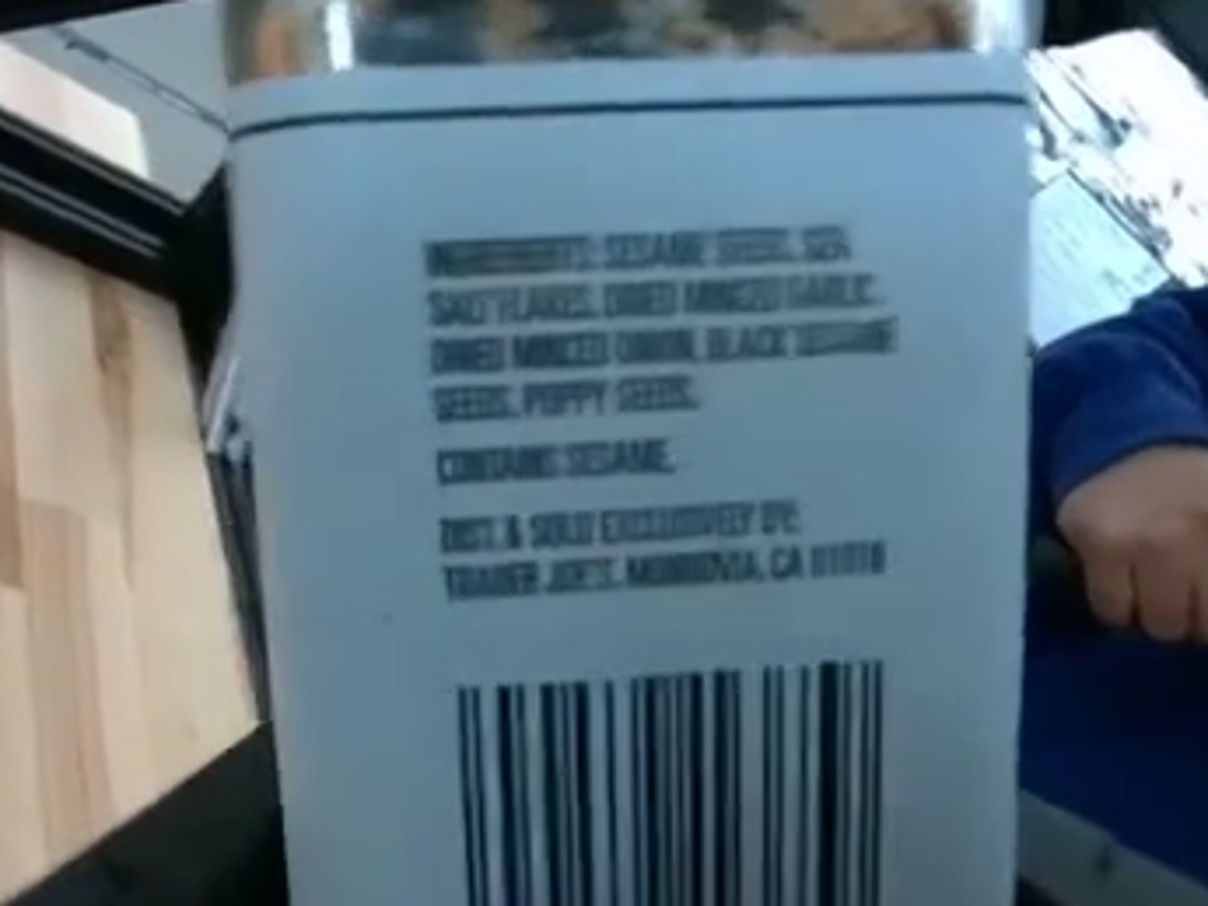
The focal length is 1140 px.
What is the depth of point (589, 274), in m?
0.060
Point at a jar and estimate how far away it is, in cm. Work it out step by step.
Location: (628, 334)
Opposite edges: (257, 538), (1024, 538)
Apparent span = 1024 - 257 = 767 px
Physical span ~ 4.3 cm
Distance = focal length * physical span / apparent span = 1140 * 4.3 / 767 = 6.4 cm
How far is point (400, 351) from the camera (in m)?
0.060
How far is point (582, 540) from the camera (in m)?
0.062
